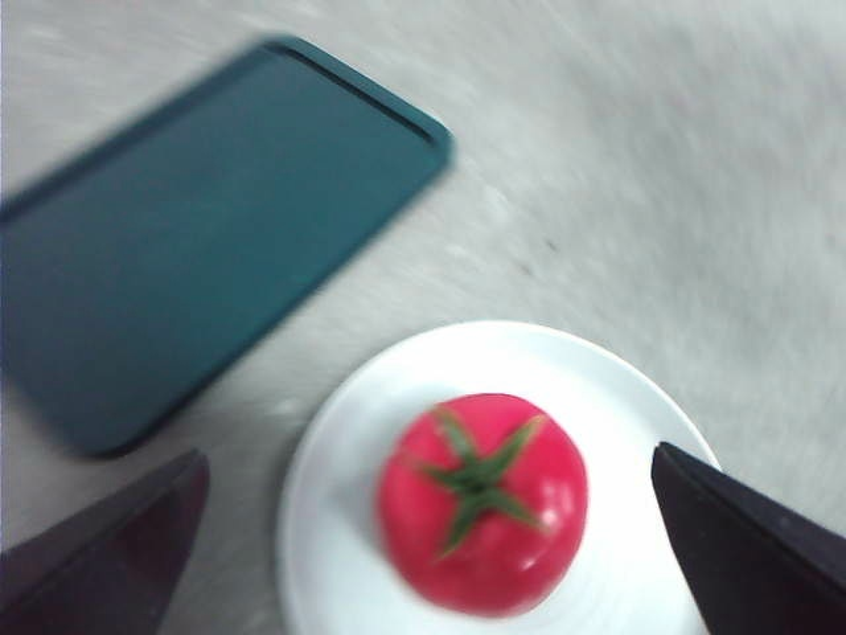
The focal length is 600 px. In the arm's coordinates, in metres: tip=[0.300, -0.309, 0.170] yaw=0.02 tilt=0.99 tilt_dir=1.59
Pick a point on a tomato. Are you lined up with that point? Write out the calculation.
Tomato: pixel (483, 495)
Where the gripper would land if it went straight down: (435, 578)
Offset right in the picture: about 0.016 m
Offset up in the picture: about 0.023 m
Picture right, in the arm's axes = (cos(yaw), sin(yaw)) = (cos(0.02), sin(0.02)) = (1.000, 0.020)
Picture up, in the arm's axes = (-sin(yaw), cos(yaw)) = (-0.020, 1.000)
Move = offset right * picture right + offset up * picture up = 0.016 * (1.000, 0.020) + 0.023 * (-0.020, 1.000) = (0.016, 0.023) m
New position = tip + move = (0.300, -0.309) + (0.016, 0.023) = (0.316, -0.286) m
Distance to move = sqrt(0.016^2 + 0.023^2) = 0.028 m
Lined up (within 0.02 m)? 0.028 >= 0.02, so no
